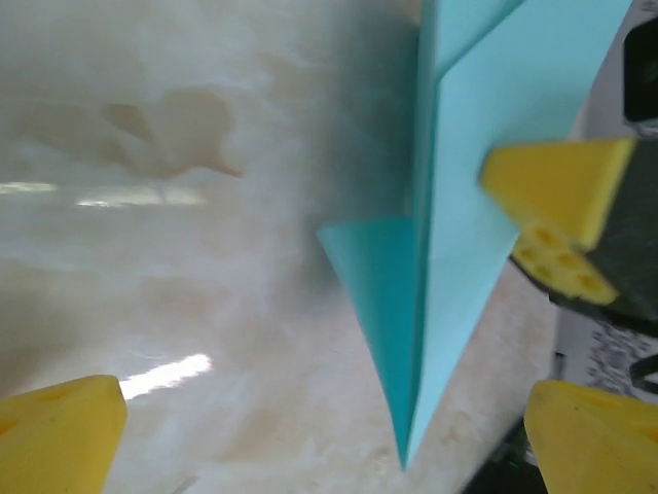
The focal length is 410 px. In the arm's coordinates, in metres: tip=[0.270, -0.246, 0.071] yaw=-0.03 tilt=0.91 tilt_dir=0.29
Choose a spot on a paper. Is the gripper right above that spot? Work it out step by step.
Paper: at (515, 84)
Where the gripper would land: (185, 332)
Gap right in the image: about 0.072 m
Gap up in the image: about 0.077 m
Image right, in the arm's axes = (cos(yaw), sin(yaw)) = (cos(-0.03), sin(-0.03)) = (1.000, -0.030)
Image up, in the arm's axes = (-sin(yaw), cos(yaw)) = (0.030, 1.000)
Move = gap right * image right + gap up * image up = 0.072 * (1.000, -0.030) + 0.077 * (0.030, 1.000) = (0.074, 0.075) m
Target = tip + move = (0.270, -0.246) + (0.074, 0.075) = (0.344, -0.171) m
Length of the move = sqrt(0.074^2 + 0.075^2) = 0.105 m
Lined up (within 0.02 m)? 0.105 >= 0.02, so no
